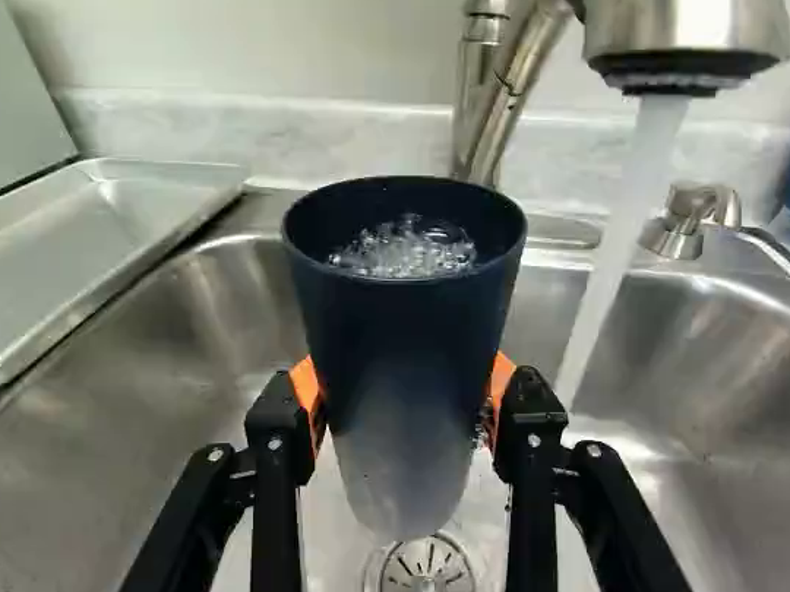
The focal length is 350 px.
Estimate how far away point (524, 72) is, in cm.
20.7
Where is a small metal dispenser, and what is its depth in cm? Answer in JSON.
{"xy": [681, 218], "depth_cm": 31.0}
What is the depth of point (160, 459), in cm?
29.0
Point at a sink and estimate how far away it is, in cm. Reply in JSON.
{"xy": [738, 410], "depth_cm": 28.8}
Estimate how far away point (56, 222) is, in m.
0.383
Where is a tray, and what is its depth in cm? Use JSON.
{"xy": [79, 256], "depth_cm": 37.1}
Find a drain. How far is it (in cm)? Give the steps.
Location: (424, 586)
Edges: (365, 581), (476, 581)
Size in pixels = 476 − 365 = 111 px
Physical size ≈ 9.3 cm
Distance = focal length × physical size / size in pixels = 350 × 9.3 / 111 = 29.3 cm
